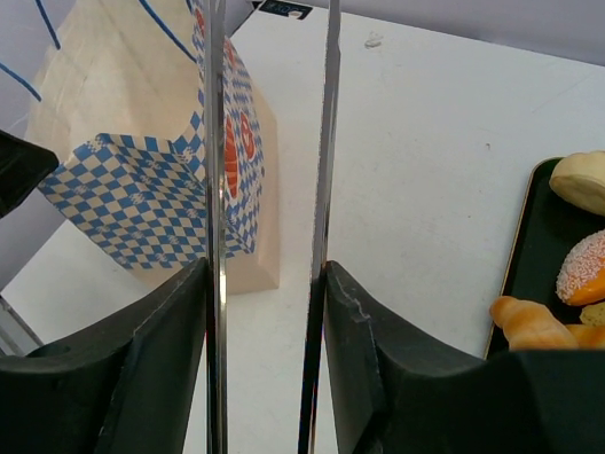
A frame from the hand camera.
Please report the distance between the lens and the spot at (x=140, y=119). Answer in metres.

Around 0.552 m.

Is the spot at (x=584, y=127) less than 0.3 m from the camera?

No.

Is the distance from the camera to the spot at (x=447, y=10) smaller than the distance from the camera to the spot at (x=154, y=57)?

No.

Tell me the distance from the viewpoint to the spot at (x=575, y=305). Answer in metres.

Around 0.421 m.

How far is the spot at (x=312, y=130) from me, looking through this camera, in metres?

Around 0.657 m.

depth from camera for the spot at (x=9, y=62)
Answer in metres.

Around 0.587 m.

